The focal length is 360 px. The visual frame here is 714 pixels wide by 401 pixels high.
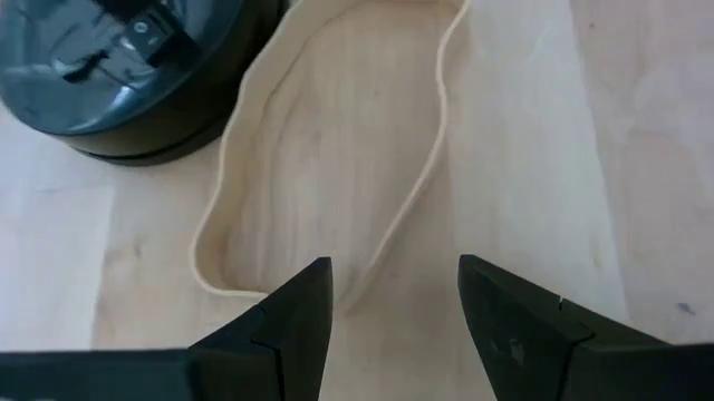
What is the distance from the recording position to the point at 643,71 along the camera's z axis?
119mm

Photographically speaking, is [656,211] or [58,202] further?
[58,202]

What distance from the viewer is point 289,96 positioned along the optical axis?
0.14 meters

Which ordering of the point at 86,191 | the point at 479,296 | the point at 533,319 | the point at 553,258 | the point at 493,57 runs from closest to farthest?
the point at 533,319 → the point at 479,296 → the point at 553,258 → the point at 493,57 → the point at 86,191

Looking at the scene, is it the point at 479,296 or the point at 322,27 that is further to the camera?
the point at 322,27

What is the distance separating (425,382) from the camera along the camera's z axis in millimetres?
112

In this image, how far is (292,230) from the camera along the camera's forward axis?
0.441 feet

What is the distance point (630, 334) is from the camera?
0.06 meters

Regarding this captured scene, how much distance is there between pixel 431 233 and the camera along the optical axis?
0.12 m

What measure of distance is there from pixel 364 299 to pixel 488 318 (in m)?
0.05

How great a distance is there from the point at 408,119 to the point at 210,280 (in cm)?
9.3

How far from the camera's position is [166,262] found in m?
0.14

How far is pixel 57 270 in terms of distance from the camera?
158 millimetres

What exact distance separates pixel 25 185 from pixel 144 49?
0.10 meters

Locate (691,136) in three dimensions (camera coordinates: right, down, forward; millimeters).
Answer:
(102, -21, 110)

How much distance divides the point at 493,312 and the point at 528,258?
0.04 m

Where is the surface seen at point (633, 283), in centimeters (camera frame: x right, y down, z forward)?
(8.0, 2.3, 10.5)
